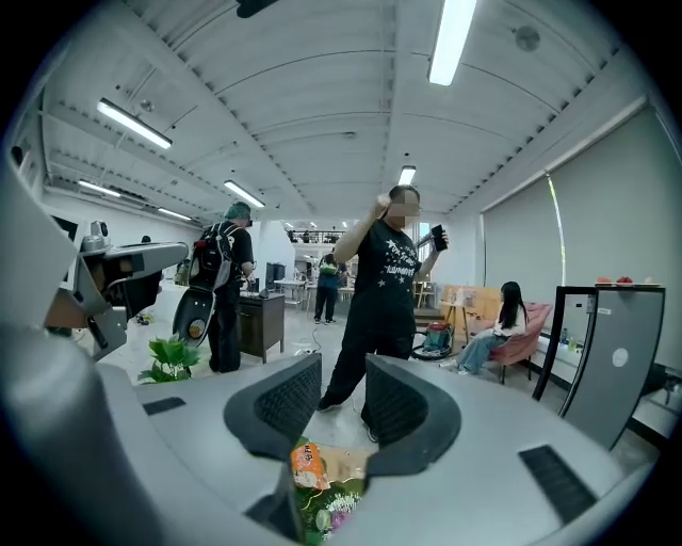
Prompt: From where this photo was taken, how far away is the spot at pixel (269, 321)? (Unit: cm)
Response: 158

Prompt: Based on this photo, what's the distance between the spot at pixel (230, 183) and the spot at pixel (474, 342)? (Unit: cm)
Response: 435

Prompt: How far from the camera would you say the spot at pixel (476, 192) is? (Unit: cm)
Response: 245

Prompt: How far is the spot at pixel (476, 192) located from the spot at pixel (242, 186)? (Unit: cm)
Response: 493

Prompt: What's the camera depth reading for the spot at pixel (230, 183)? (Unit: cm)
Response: 238

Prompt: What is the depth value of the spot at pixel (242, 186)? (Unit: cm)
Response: 299

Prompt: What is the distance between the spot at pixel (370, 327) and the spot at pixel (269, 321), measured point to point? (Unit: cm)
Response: 125

